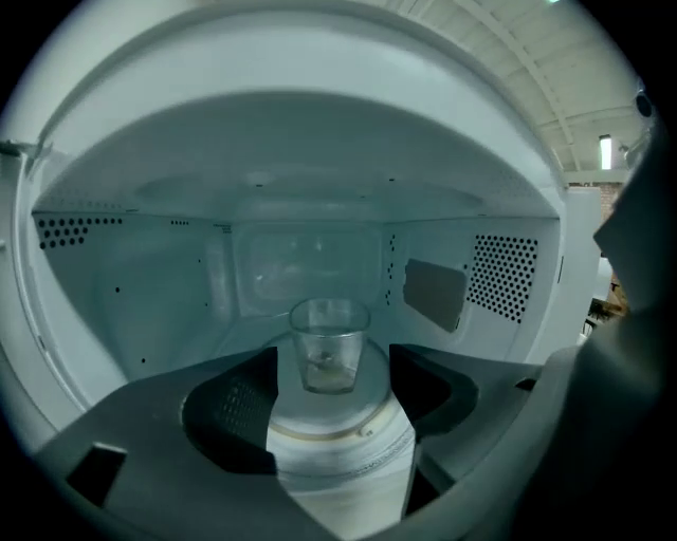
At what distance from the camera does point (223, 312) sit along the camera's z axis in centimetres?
22.6

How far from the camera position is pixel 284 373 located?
0.16 metres

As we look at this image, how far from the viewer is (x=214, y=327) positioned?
0.641 ft

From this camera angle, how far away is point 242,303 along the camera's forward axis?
0.850ft

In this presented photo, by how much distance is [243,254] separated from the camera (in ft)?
0.82

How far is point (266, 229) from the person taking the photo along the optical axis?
249 millimetres

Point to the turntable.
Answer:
(341, 427)

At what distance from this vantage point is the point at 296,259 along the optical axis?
0.890ft

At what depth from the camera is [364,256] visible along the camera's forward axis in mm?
293

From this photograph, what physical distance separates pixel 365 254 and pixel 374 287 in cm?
7.1

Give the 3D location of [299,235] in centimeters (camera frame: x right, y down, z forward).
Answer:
(-6.3, -5.8, 26.3)

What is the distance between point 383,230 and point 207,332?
0.33m

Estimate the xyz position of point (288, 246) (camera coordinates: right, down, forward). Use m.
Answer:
(-0.083, -0.039, 0.264)

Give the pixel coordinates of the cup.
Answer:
(329, 347)
